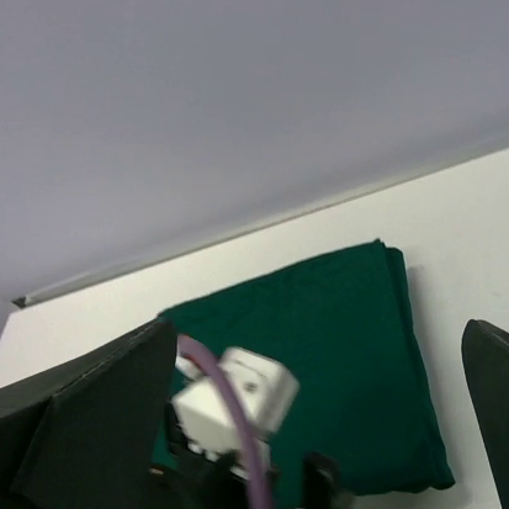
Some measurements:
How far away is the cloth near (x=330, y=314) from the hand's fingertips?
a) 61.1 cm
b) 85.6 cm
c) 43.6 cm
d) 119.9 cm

c

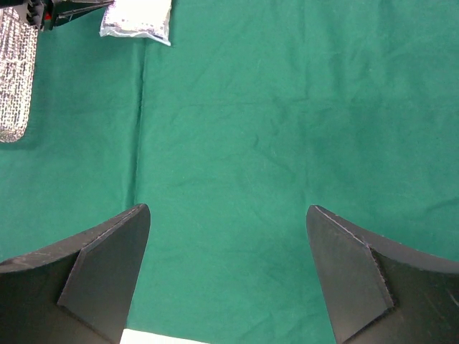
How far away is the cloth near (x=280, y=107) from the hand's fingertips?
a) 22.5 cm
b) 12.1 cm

a

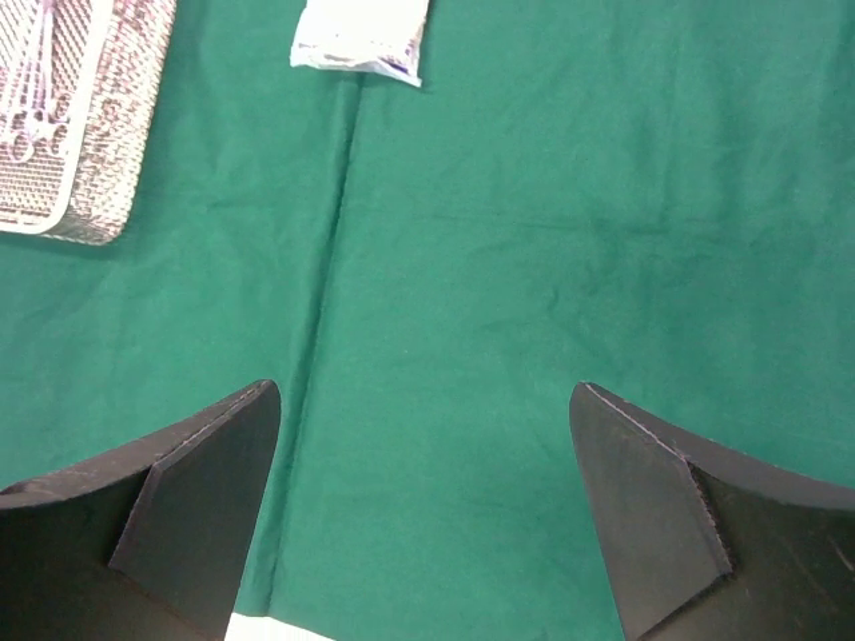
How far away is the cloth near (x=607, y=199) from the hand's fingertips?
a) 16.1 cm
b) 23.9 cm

b

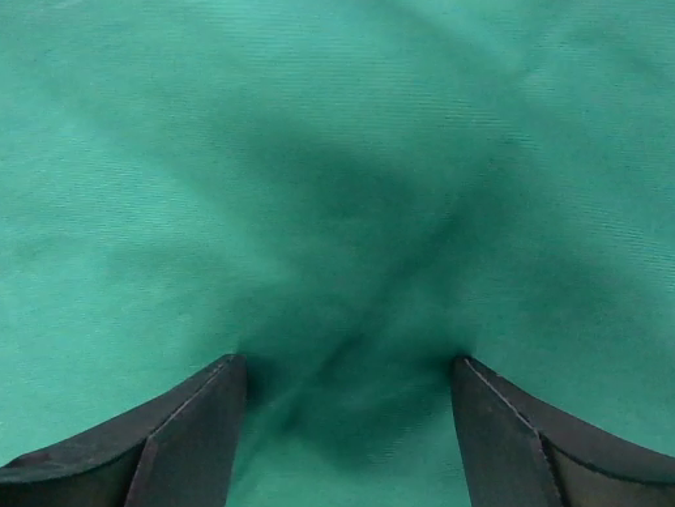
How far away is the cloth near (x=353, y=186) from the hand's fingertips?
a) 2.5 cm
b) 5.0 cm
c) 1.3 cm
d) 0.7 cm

b

